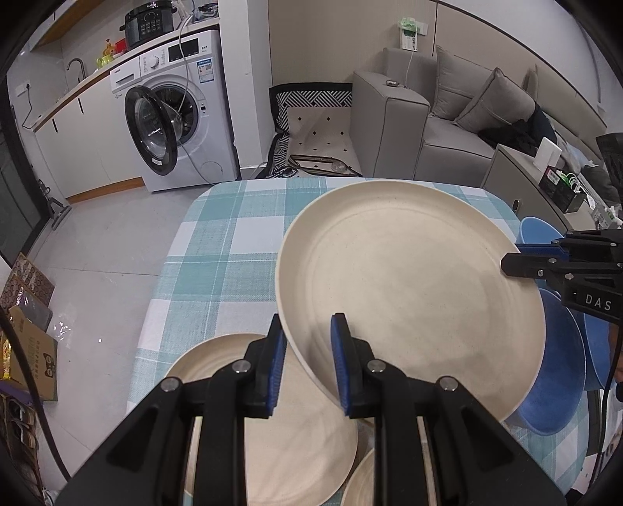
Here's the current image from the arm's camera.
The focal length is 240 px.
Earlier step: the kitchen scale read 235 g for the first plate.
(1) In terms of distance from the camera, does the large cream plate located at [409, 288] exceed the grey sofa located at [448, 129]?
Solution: no
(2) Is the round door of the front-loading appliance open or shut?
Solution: Open
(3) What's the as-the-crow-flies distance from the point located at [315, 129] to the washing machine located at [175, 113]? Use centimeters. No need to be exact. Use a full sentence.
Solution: The straight-line distance between the point located at [315, 129] and the washing machine located at [175, 113] is 99cm.
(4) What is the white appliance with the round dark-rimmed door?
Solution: A washing machine
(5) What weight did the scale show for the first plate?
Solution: The scale showed 235 g for the first plate.
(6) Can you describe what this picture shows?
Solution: Black grippers are working over a table with a checked cloth, cream plates and blue bowls, in a room with a kitchen counter and a grey sofa.
